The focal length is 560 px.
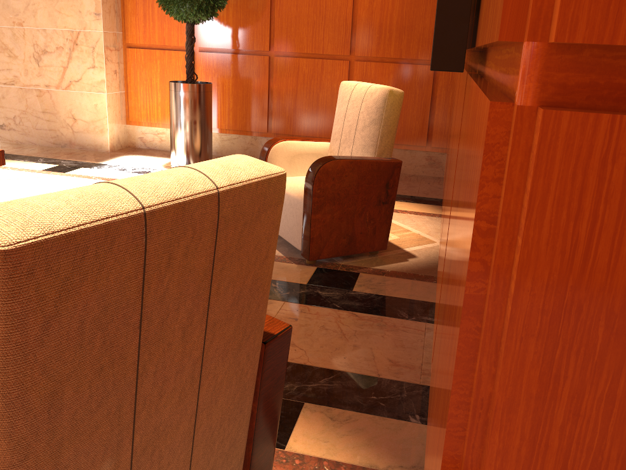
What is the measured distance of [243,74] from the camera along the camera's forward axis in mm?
5573

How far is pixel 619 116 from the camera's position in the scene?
0.42 metres

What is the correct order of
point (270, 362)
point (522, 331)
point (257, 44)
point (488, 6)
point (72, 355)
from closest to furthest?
point (522, 331) → point (488, 6) → point (72, 355) → point (270, 362) → point (257, 44)

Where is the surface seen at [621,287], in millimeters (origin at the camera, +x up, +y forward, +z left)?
(-43, 457, -251)

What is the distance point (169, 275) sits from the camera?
2.72ft

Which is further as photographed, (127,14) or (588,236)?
(127,14)

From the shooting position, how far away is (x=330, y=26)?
17.2 ft

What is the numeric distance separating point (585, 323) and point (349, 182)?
2.58m

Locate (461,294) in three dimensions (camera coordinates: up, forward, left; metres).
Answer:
(-0.06, 0.58, -0.15)

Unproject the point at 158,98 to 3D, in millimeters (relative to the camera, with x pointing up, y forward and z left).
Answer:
(1426, 5861, 1622)

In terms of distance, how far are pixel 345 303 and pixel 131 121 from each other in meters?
4.25

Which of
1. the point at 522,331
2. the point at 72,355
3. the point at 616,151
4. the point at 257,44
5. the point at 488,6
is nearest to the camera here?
the point at 616,151

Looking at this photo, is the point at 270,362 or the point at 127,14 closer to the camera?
the point at 270,362

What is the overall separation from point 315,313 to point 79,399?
6.03 feet

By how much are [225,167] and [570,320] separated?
0.60 meters

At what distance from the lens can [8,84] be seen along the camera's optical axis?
5860mm

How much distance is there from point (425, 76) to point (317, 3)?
4.03 ft

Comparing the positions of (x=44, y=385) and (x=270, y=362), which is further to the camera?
(x=270, y=362)

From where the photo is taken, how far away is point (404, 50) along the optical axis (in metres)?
5.15

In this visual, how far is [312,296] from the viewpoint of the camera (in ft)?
8.98

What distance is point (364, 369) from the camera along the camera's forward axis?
2145 millimetres

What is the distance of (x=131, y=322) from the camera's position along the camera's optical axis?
794mm

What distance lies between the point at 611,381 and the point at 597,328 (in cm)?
5
